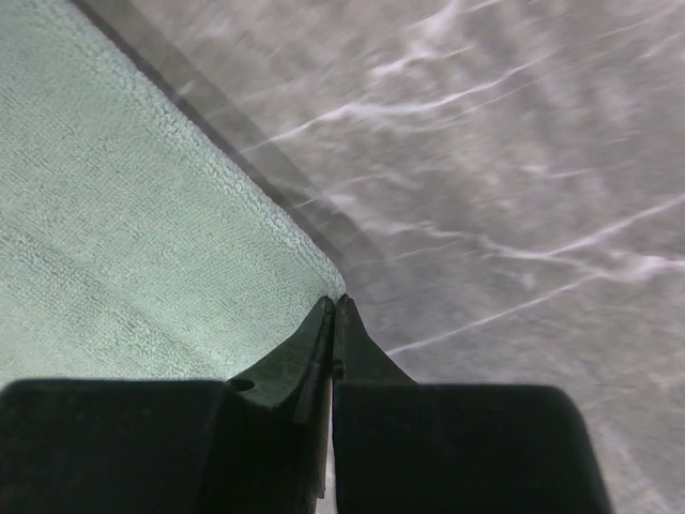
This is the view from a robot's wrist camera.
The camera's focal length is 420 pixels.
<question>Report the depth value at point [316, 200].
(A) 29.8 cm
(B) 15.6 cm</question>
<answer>(B) 15.6 cm</answer>
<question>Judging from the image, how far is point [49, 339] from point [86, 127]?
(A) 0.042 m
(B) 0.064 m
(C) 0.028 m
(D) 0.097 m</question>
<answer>(D) 0.097 m</answer>
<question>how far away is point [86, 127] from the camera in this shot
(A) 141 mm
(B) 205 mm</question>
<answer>(A) 141 mm</answer>
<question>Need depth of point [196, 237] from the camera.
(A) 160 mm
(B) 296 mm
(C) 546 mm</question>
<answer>(A) 160 mm</answer>
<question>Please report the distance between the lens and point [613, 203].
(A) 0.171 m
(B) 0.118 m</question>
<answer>(A) 0.171 m</answer>
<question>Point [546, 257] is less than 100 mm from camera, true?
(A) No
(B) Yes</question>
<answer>(A) No</answer>
